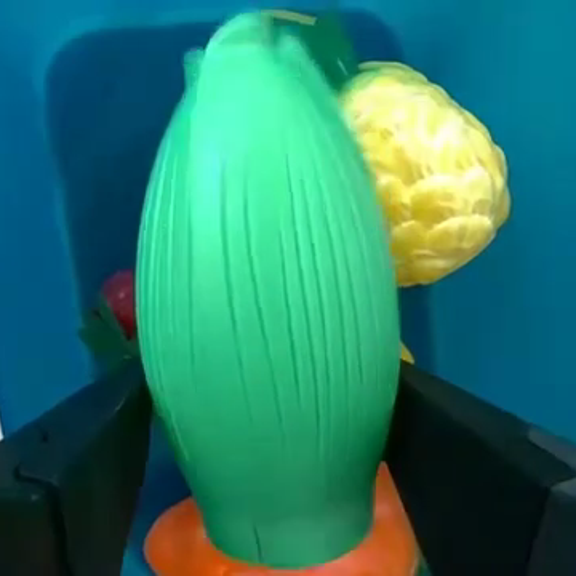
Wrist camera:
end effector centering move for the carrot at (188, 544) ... Left 0.8 inches and down 1.9 inches.
